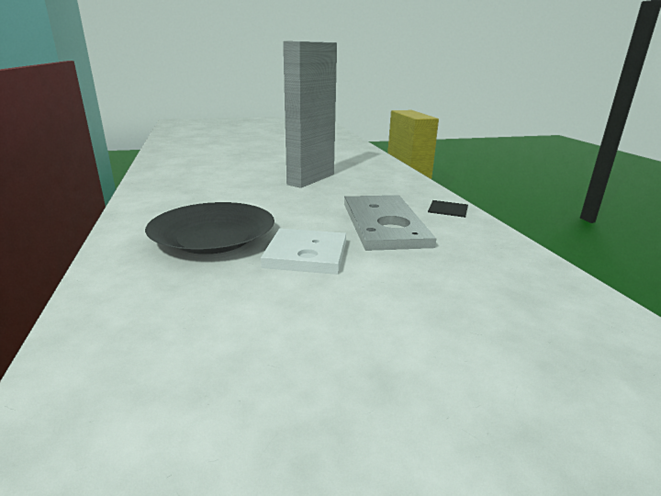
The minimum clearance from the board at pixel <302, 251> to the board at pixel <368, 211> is 2 centimeters.
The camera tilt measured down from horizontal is 25°.
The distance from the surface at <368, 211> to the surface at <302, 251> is 17 centimeters.
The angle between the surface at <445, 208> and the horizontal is 0°.
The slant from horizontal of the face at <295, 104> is 90°.
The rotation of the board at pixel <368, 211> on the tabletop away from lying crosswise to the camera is 83°.
